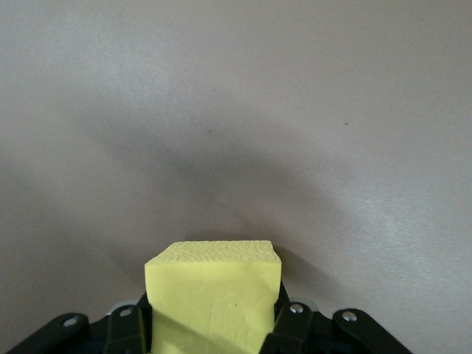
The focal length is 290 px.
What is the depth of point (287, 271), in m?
0.184
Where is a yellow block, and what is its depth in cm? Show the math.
Pixel: (212, 290)
Edge pixels: (147, 297), (277, 297)
Apparent size = 277 - 147 = 130 px
Actual size ≈ 5.7 cm
Depth = focal length * actual size / apparent size = 290 * 5.7 / 130 = 12.7 cm
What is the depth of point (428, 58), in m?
0.173
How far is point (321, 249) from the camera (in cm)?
18.1
